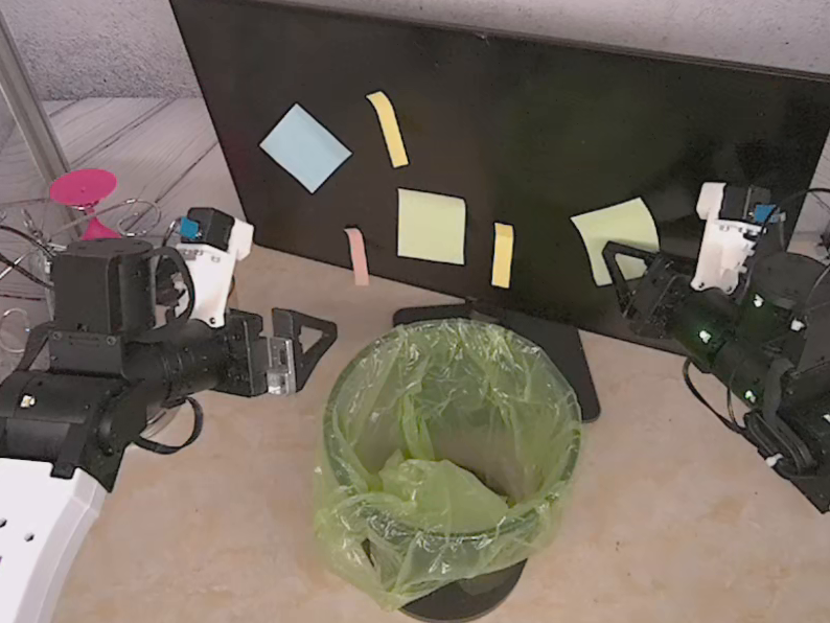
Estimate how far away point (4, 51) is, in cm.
99.1
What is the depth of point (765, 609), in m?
0.867
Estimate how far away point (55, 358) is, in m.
0.522
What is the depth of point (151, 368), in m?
0.563
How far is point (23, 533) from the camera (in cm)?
43.7
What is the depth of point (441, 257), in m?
0.841
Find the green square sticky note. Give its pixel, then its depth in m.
(431, 226), 0.829 m
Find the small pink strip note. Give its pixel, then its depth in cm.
(360, 261), 93.1 cm
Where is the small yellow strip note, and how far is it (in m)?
(504, 233), 0.822 m
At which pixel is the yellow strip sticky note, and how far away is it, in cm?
(396, 150), 77.2 cm
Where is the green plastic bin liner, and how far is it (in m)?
(451, 443), 0.883 m
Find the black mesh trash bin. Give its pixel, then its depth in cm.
(447, 444), 88.4 cm
